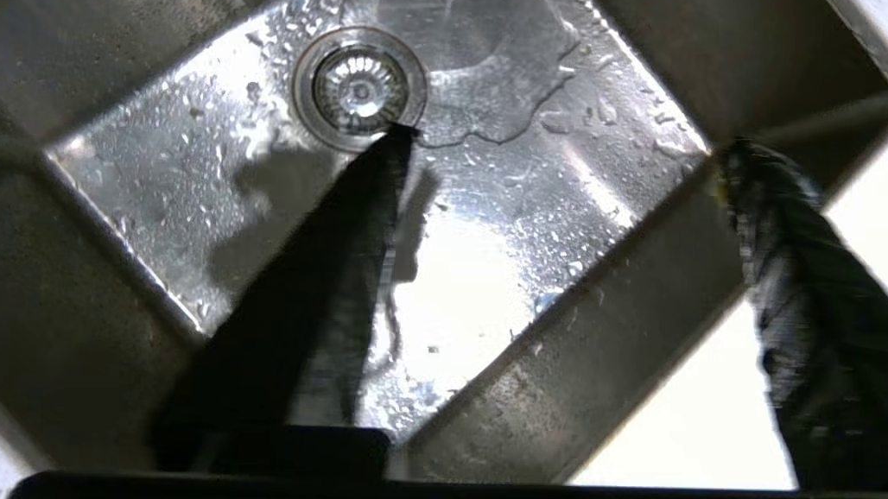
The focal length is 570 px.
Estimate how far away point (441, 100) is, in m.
0.54
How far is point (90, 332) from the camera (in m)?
0.37
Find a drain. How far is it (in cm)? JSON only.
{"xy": [358, 88], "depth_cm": 51.8}
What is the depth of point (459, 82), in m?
0.54
